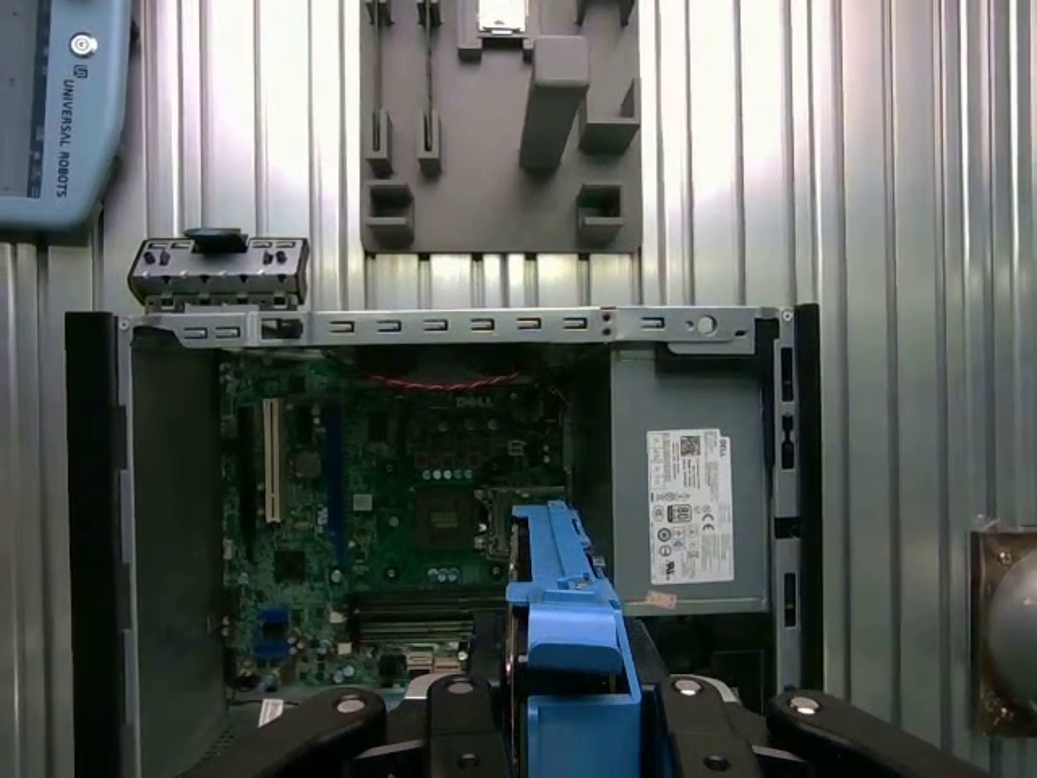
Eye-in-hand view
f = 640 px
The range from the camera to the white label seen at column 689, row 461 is 0.32 m.
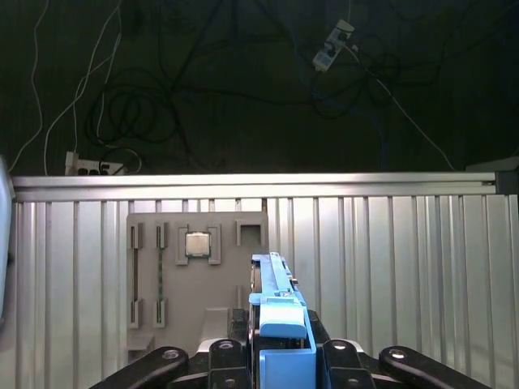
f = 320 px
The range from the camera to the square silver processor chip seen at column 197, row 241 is 0.46 m.
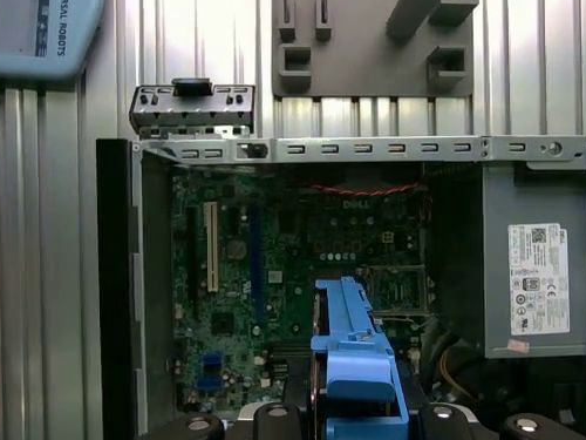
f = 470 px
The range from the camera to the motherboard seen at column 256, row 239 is 0.45 m.
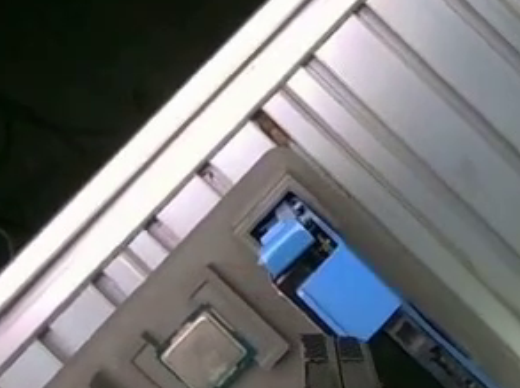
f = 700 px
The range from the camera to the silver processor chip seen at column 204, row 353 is 0.34 m.
